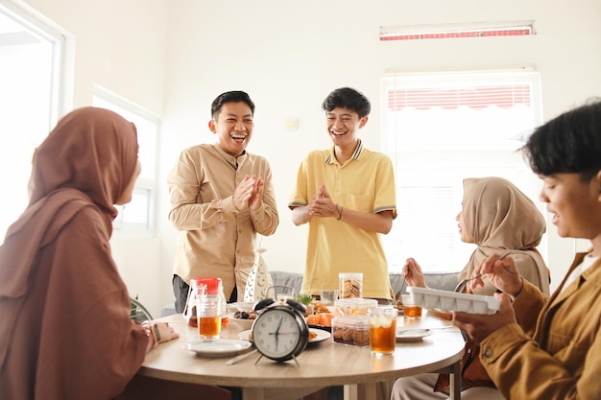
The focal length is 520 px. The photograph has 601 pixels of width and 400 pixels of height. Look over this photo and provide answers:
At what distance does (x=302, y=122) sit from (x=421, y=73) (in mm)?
1119

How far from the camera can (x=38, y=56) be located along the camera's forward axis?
3.46 meters

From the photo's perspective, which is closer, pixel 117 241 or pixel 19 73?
pixel 19 73

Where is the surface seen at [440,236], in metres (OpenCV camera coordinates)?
(1.21, 0.31, 4.46)

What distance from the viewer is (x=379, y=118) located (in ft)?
14.9

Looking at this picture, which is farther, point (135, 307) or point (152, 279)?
point (152, 279)

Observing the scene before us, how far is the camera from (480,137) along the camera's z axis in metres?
4.50

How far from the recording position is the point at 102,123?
1.48 m

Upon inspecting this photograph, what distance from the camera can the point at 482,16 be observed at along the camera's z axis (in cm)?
449

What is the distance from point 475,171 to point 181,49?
292 centimetres

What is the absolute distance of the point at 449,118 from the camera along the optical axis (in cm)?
454

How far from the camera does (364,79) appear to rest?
457cm

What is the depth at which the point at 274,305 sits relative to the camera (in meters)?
1.31

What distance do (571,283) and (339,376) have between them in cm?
60

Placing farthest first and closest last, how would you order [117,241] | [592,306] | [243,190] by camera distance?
[117,241] → [243,190] → [592,306]

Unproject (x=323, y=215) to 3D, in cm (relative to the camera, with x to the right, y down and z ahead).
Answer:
(11, 7, 245)

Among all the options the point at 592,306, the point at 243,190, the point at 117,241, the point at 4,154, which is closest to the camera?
the point at 592,306

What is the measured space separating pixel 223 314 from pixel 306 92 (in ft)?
10.3

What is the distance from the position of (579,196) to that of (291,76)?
12.4ft

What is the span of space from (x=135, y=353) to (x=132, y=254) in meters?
3.15

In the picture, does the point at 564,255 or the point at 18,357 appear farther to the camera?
the point at 564,255

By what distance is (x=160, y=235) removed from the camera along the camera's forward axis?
15.6 ft

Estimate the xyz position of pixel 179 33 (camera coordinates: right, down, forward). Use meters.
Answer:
(-1.15, -1.58, 4.91)
